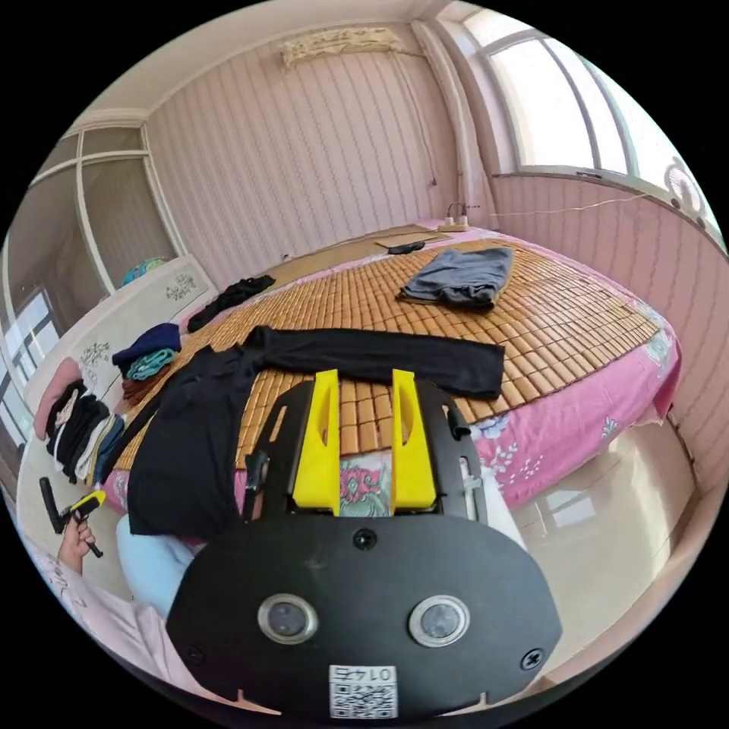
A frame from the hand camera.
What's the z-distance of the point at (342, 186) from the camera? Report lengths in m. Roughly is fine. Approximately 1.39 meters.
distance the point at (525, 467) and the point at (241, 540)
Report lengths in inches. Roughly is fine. About 12 inches, straight-line.
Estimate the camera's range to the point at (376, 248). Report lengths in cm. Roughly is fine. Roughly 114 centimeters.
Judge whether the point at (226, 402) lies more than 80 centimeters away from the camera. No
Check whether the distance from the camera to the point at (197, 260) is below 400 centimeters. Yes
